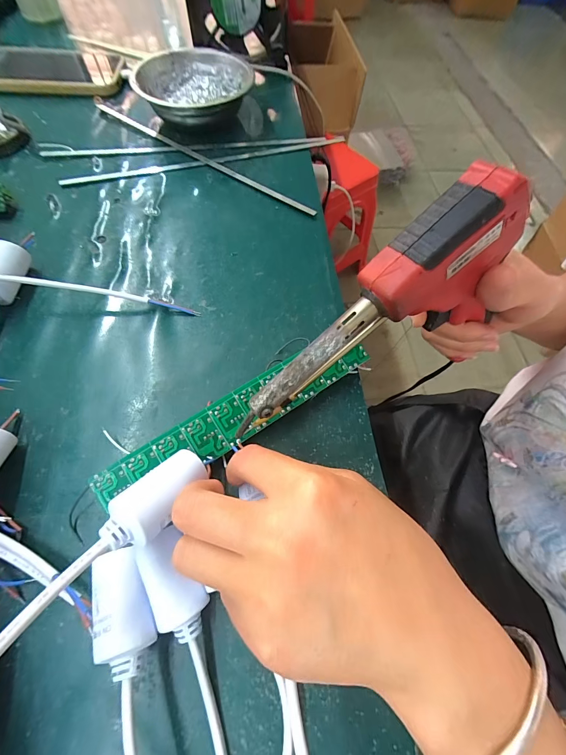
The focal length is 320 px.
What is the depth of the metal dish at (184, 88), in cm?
36.8
